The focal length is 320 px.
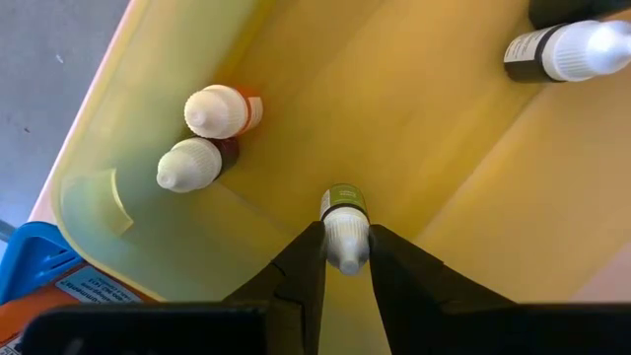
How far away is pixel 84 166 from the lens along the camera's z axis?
8.3 cm

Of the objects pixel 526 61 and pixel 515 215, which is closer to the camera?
pixel 526 61

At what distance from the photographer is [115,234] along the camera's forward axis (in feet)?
0.300

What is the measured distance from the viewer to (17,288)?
0.330 ft

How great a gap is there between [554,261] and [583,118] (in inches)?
2.69

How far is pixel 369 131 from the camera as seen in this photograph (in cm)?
13.8

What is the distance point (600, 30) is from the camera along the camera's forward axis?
0.290 ft

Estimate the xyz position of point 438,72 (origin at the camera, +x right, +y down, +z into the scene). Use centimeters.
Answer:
(4.9, -4.4, 13.0)

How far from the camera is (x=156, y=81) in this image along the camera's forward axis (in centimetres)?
9.0

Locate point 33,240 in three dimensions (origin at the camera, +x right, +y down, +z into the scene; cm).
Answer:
(-8.5, 1.8, 9.4)

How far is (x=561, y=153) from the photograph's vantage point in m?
0.139

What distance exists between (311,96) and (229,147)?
0.040 metres

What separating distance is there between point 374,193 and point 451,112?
0.048 metres

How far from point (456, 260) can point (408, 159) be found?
5.7 centimetres

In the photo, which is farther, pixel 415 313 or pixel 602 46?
pixel 602 46

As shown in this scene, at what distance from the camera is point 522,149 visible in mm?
139

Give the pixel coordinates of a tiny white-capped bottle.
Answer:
(344,232)

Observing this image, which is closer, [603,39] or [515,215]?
[603,39]
